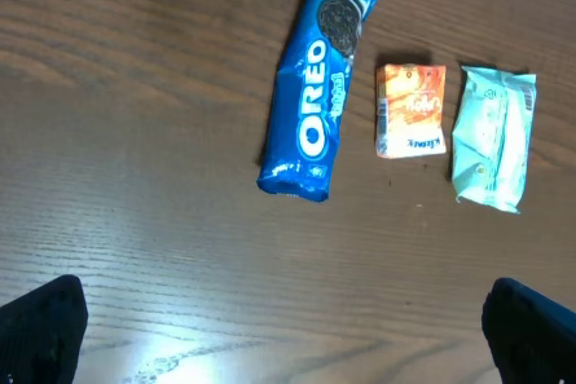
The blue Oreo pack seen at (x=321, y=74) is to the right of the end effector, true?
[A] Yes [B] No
[A]
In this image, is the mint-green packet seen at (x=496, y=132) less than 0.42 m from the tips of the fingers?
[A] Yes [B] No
[A]
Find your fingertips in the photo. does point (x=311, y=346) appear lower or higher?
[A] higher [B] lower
[B]
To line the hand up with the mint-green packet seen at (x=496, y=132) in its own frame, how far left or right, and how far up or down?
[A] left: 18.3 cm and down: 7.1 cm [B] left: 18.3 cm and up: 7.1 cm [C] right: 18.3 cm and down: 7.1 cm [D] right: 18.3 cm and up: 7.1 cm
[C]
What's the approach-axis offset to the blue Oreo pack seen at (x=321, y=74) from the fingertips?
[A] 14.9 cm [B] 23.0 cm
[B]
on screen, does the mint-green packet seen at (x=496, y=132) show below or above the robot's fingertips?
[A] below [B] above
[B]
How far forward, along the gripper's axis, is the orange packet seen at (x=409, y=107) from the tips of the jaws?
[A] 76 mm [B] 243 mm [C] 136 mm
[B]
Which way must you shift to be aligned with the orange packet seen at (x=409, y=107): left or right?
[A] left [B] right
[B]
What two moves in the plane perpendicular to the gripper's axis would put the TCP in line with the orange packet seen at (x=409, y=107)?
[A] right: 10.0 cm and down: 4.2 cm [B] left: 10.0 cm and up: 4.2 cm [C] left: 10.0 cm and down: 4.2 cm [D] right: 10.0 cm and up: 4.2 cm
[A]
